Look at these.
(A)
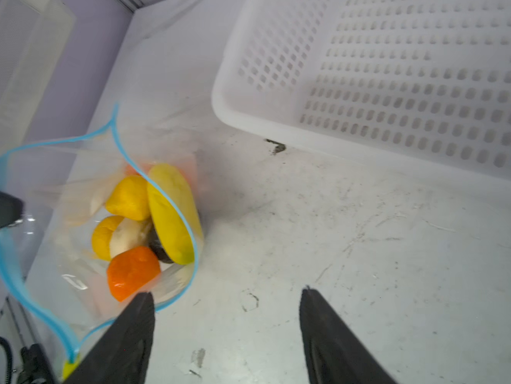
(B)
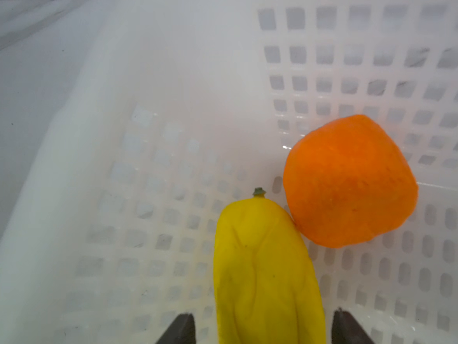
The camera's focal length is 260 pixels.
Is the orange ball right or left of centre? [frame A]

left

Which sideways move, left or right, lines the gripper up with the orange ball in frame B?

right

